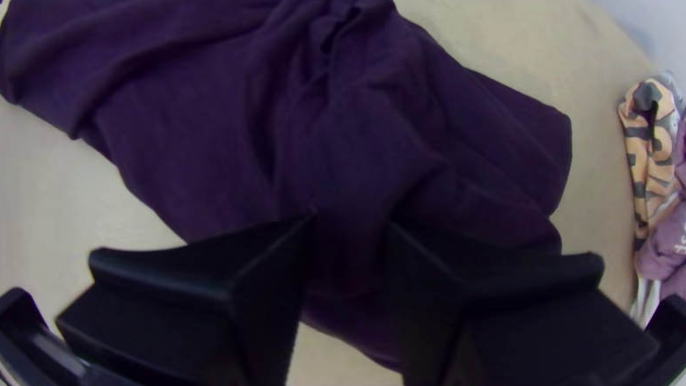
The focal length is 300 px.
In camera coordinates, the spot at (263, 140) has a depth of 14.6 centimetres.
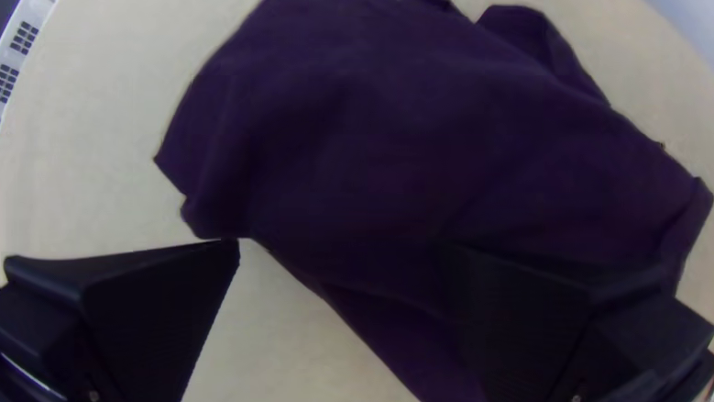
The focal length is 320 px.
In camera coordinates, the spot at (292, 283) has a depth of 17.0 centimetres.
